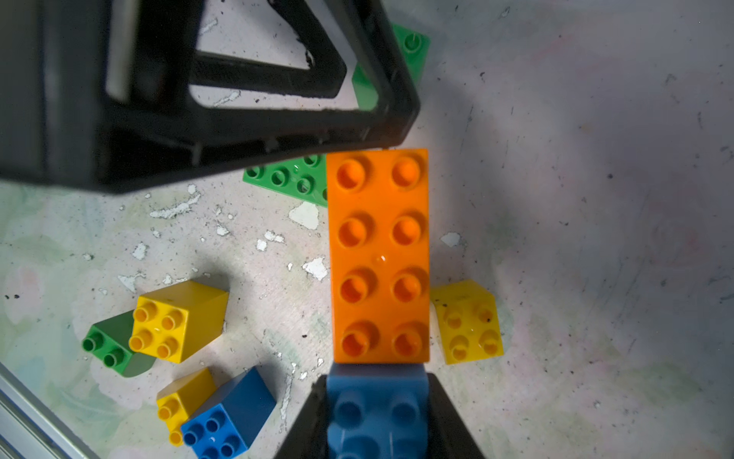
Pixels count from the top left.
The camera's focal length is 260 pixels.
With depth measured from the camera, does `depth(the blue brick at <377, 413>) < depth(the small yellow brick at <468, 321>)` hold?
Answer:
Yes
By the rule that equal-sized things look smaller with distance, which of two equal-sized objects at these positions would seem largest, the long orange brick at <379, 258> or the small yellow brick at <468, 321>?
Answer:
The long orange brick
